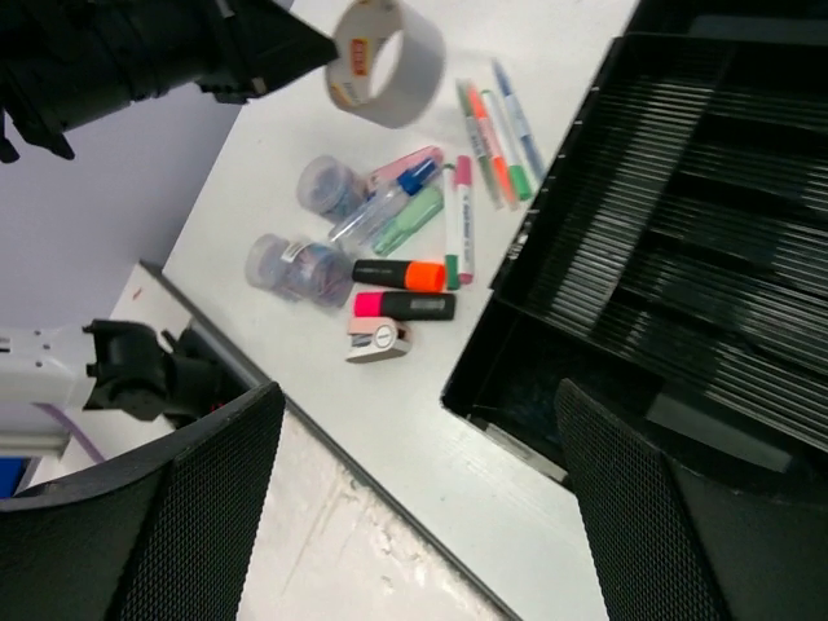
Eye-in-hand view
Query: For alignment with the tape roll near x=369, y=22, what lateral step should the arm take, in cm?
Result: 4.0 to the left
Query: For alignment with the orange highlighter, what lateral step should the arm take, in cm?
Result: 5.8 to the right
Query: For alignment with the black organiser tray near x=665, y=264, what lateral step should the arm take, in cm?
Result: 16.9 to the right
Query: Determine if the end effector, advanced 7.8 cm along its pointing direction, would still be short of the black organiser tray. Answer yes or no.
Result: yes
